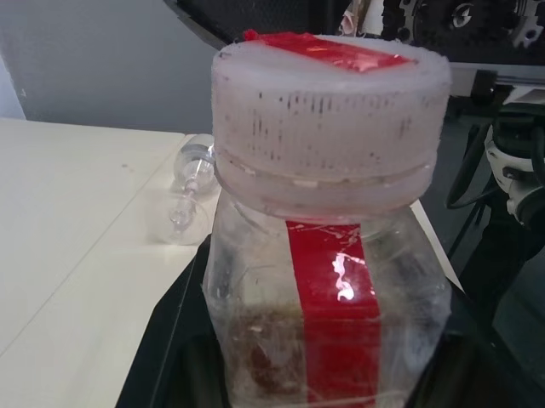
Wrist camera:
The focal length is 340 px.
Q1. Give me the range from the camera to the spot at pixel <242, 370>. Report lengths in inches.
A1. about 2.4 in

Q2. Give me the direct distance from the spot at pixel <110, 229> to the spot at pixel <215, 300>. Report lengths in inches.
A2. about 14.7 in

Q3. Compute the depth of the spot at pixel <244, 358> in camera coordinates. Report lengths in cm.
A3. about 6.0 cm

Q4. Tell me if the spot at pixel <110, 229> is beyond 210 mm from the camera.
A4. yes

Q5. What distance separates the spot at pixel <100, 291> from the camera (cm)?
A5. about 31.7 cm

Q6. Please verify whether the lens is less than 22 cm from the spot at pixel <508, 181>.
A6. no

